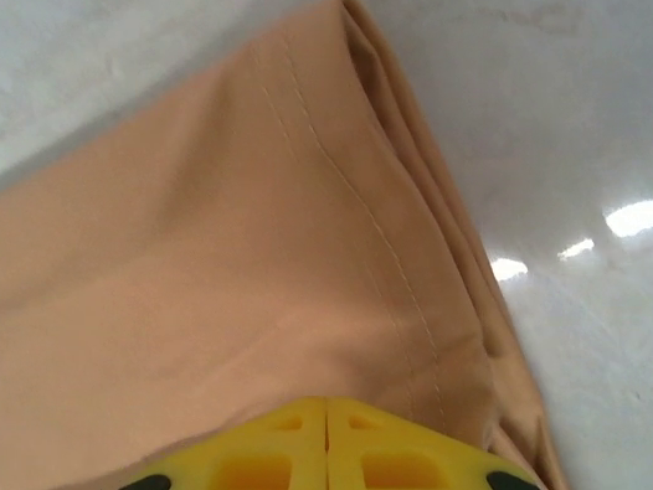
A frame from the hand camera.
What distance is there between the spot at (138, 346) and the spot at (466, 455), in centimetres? 9.5
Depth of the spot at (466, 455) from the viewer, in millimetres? 68
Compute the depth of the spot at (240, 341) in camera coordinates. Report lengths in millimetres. 123
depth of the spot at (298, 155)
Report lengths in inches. 4.0
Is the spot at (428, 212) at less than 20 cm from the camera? Yes.
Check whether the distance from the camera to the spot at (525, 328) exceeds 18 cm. No.
